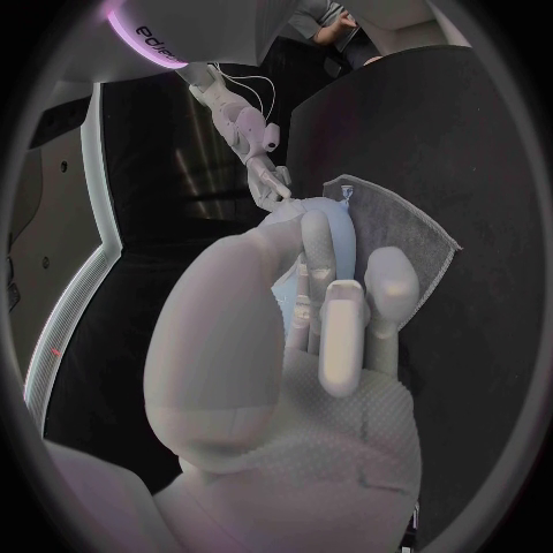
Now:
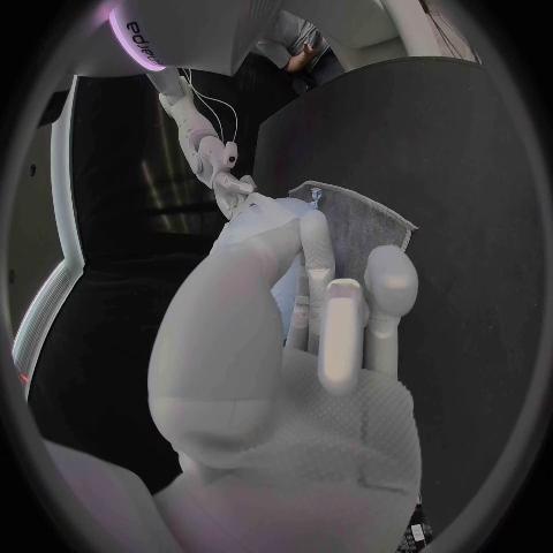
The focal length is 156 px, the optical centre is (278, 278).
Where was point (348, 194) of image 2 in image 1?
[388, 195]
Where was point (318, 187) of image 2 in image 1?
[352, 183]
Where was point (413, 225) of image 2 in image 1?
[456, 244]
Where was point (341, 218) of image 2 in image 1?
[379, 222]
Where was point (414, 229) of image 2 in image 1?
[457, 249]
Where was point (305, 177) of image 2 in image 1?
[342, 171]
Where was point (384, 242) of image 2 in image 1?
[422, 256]
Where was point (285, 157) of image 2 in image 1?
[320, 147]
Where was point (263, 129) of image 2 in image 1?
[296, 116]
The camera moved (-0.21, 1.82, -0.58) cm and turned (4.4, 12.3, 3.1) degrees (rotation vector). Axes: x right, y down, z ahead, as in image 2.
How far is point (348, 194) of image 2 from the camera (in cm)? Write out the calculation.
Match in image 1: (388, 195)
Lens distortion: too large to triangulate
Depth by eye ≈ 19.2 cm
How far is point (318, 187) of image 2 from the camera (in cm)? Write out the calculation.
Match in image 1: (352, 183)
Lens distortion: too large to triangulate
Depth by eye ≈ 24.3 cm
